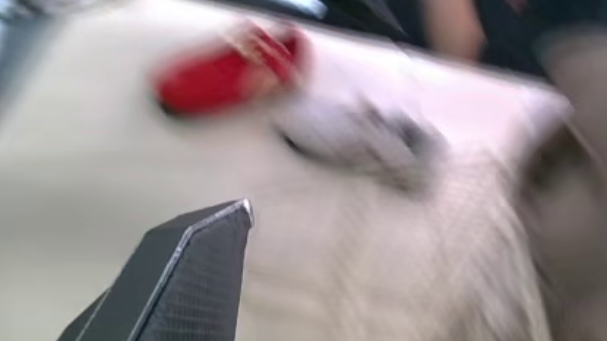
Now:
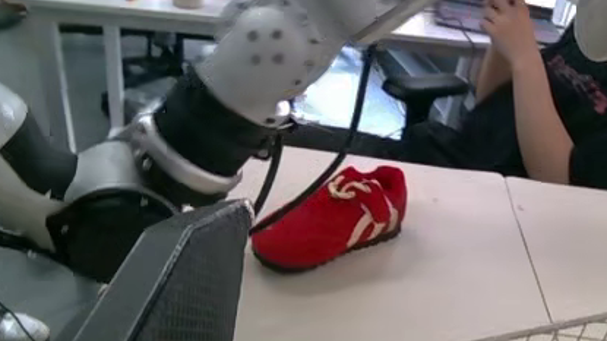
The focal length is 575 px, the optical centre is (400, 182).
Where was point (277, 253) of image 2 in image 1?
[173, 100]
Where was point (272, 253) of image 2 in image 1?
[169, 99]
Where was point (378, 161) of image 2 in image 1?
[281, 20]
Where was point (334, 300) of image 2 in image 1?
[227, 149]
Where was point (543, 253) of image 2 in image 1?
[430, 127]
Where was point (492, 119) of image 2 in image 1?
out of view
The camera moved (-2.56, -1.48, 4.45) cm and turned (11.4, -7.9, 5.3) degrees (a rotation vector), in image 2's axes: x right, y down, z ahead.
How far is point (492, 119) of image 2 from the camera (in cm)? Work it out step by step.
Match in image 1: out of view, so can't triangulate
Estimated depth ≈ 100.3 cm
